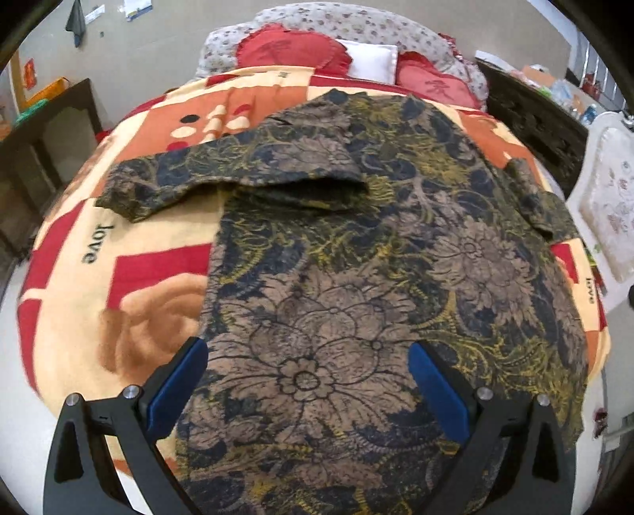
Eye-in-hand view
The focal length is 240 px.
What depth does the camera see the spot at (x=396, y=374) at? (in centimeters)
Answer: 14 centimeters
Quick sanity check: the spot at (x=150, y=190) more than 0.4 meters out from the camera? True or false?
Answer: false
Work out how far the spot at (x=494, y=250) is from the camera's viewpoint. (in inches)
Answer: 8 inches
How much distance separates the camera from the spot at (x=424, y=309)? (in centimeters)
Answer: 16 centimeters
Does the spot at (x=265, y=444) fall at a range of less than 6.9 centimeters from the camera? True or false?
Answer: false
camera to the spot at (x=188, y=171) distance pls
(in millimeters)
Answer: 243 millimeters
